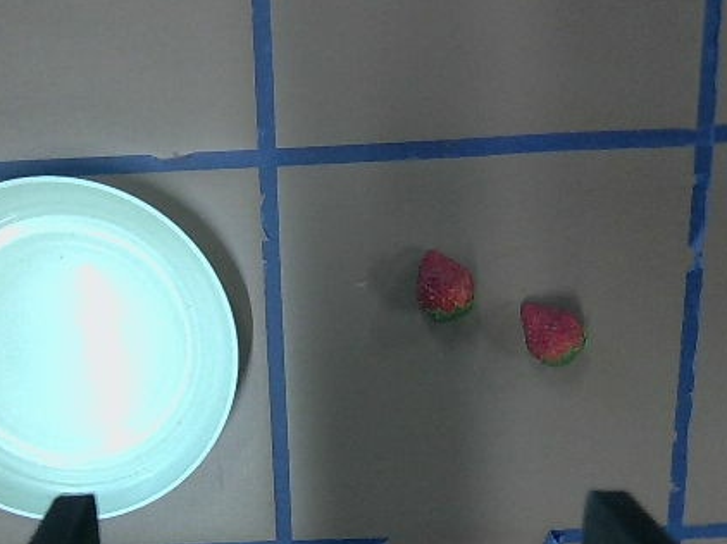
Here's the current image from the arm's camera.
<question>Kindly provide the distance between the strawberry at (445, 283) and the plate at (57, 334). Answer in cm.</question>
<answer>21.9 centimetres.</answer>
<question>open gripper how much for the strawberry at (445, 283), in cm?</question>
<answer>2.9 centimetres.</answer>
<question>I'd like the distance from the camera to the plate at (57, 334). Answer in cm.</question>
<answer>46.0 centimetres.</answer>
